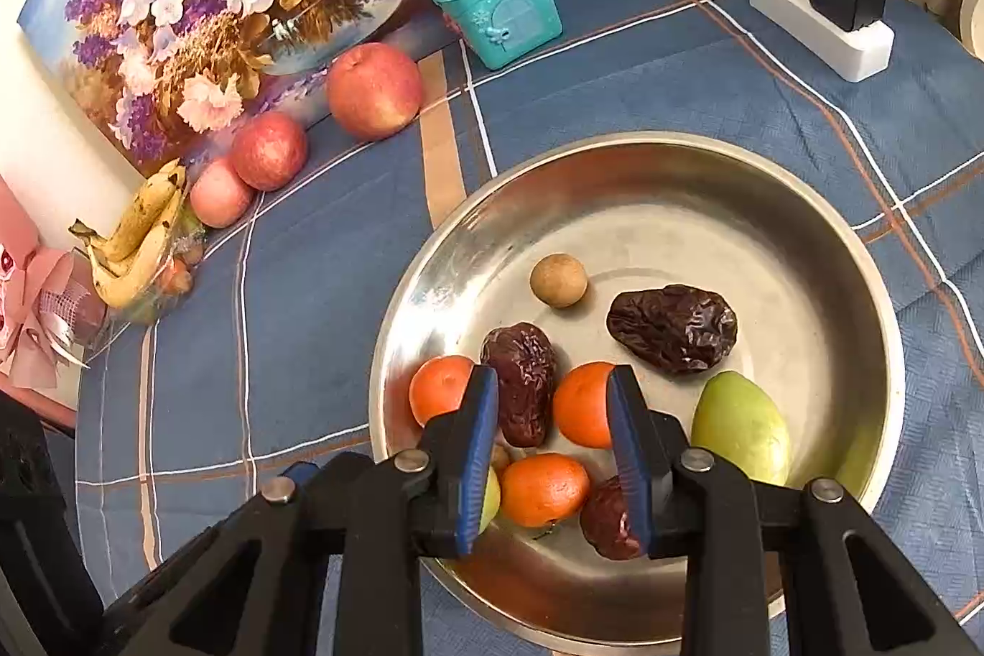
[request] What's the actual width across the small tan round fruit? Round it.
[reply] 1 inch.
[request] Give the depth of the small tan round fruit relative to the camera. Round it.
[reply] 8 inches.
